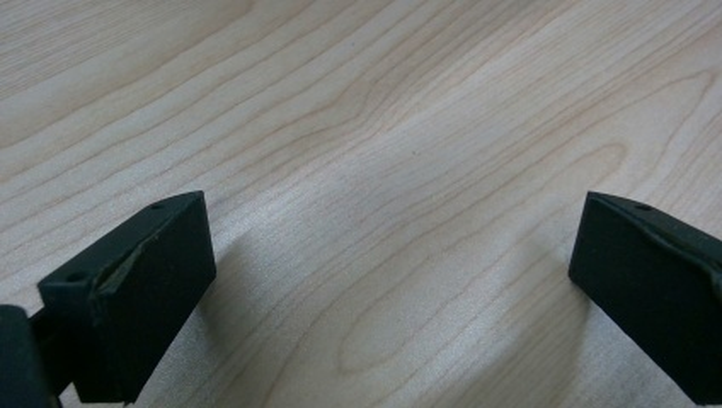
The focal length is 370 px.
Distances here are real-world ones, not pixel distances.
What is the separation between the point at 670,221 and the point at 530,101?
53mm

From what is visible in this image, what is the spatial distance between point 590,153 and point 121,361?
0.116 metres

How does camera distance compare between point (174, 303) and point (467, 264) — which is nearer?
point (174, 303)

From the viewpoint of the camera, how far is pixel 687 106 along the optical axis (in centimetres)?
10.8

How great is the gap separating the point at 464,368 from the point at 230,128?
0.278ft

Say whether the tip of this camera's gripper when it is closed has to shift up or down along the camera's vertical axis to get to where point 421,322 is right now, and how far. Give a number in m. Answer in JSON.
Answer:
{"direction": "down", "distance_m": 0.019}

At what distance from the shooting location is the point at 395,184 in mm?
97

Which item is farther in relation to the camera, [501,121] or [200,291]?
[501,121]

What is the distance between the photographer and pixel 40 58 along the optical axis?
0.112 meters

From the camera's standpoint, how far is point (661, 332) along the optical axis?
64mm

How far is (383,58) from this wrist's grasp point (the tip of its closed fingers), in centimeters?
5.3

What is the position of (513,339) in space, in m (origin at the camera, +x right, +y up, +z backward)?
(0.034, -0.030, -0.082)

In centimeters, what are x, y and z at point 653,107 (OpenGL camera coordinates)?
(8.6, 2.8, -10.8)

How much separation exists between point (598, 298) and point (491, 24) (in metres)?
0.091

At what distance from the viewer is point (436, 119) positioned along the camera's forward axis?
0.105m

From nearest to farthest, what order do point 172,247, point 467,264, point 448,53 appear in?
point 172,247 < point 467,264 < point 448,53

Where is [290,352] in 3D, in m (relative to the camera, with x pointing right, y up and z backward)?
(-0.015, -0.032, -0.080)

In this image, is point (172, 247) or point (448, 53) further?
point (448, 53)

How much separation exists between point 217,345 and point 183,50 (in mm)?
89

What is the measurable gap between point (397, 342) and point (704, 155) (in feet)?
0.325

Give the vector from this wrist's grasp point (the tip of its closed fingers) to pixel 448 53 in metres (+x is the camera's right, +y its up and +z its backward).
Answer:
(0.018, 0.055, -0.002)

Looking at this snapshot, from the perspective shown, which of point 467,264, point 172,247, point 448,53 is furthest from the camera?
point 448,53

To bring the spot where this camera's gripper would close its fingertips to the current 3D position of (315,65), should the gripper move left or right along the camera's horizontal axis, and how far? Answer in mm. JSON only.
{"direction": "left", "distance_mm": 23}

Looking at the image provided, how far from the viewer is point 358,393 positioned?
0.077 m

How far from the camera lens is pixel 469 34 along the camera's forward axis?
11.9 centimetres

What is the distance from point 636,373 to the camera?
3.11 inches

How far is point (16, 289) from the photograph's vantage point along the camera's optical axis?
85 millimetres
